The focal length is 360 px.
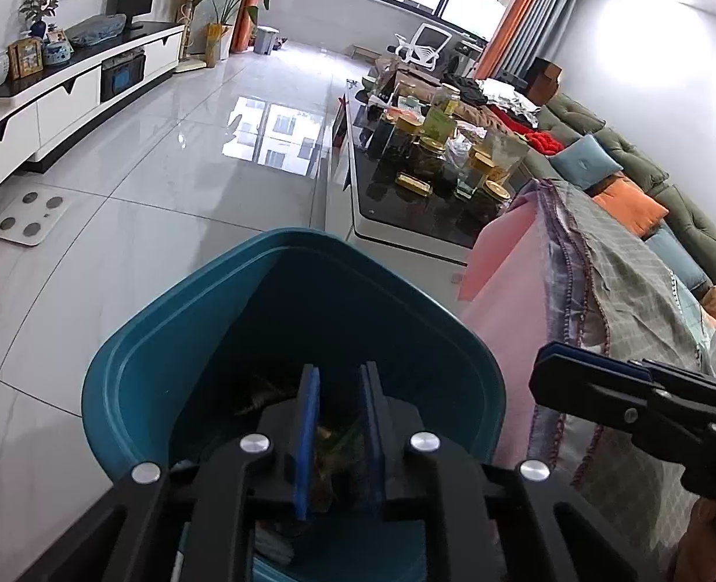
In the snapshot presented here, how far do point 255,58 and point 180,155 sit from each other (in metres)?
2.010

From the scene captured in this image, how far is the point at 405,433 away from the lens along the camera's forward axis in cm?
8.4

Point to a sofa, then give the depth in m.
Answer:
[634,172], 1.592 m

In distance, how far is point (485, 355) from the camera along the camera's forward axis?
218mm

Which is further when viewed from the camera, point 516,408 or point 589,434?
point 516,408

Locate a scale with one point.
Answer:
(30, 215)

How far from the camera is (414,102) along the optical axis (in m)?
1.455

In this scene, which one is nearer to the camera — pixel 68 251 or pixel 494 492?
pixel 494 492

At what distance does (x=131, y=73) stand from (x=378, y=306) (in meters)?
1.992

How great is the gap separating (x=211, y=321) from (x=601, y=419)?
0.696 ft

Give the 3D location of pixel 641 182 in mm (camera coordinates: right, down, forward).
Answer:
(1695, -627, 1555)

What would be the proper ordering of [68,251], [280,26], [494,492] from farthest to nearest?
[280,26], [68,251], [494,492]

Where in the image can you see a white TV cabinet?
(49, 106)

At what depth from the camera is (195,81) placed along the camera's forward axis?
1.956 meters

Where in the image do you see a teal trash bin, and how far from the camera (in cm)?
(148, 402), 18.0 cm

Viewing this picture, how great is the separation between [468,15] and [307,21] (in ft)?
6.631

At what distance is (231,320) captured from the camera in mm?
233

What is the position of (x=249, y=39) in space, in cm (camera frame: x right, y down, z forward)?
(-101.2, -240.2, 268.8)

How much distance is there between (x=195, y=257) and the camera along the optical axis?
1023 millimetres

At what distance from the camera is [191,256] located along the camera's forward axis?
1.015 meters

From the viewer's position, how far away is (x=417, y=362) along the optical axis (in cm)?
24.5
